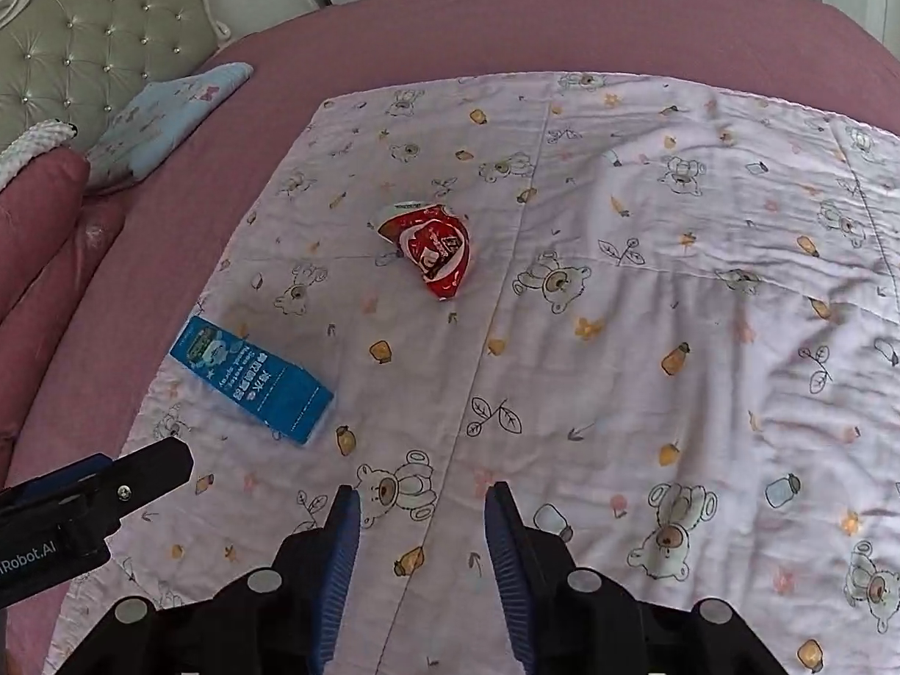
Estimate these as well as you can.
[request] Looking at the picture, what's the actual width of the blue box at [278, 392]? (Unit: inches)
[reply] 1.8 inches
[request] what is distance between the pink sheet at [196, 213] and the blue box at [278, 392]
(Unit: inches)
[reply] 18.0 inches
